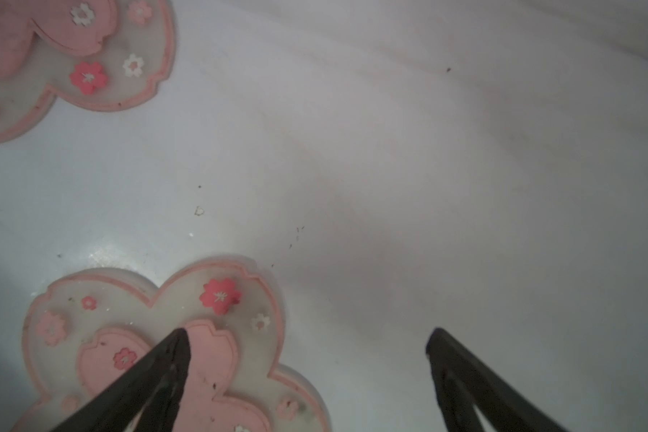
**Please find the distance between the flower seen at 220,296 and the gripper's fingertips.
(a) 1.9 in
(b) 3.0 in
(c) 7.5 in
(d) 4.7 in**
a

